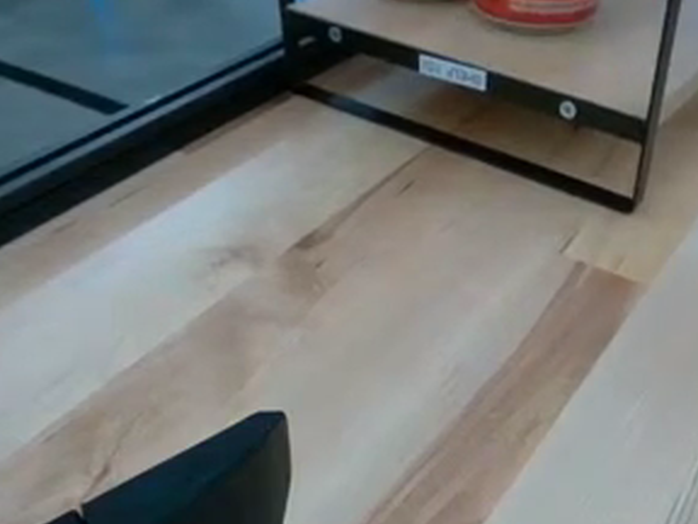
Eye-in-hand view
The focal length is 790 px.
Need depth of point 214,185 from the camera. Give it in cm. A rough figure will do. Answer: 37 centimeters
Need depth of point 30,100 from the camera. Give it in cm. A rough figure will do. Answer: 217 centimeters
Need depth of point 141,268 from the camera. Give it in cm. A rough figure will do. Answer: 32 centimeters
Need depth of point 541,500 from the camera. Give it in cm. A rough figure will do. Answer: 22 centimeters
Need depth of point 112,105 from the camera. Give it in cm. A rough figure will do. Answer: 213 centimeters
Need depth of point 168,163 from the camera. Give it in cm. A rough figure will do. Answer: 38 centimeters
